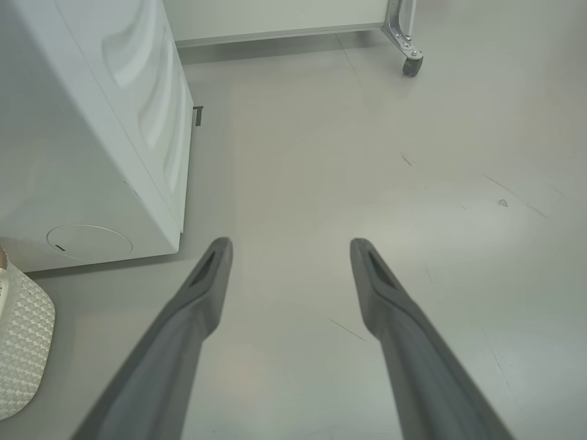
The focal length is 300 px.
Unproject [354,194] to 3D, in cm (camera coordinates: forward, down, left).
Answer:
(55.2, -4.6, -11.1)

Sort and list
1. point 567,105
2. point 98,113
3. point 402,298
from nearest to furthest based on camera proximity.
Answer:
point 402,298, point 98,113, point 567,105

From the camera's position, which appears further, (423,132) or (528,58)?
(528,58)

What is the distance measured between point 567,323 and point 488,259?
126 mm

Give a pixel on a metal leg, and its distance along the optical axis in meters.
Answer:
[410,63], 0.740 meters

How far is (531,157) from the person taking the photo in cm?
60.3

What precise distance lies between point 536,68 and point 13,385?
1.220 metres

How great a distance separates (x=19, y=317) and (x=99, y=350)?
0.355 ft

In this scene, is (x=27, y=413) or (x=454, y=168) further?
(x=454, y=168)

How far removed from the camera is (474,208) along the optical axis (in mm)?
536

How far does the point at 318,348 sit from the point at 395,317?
0.361 m

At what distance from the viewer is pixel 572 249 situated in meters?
0.486

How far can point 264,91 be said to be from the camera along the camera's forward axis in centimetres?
73.8

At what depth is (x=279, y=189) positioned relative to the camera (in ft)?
1.837

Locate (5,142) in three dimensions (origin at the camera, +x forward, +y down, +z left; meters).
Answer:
(0.248, -0.070, 0.259)

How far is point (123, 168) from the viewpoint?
12.15 inches

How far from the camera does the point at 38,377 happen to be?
359 mm

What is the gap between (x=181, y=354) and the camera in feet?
0.213
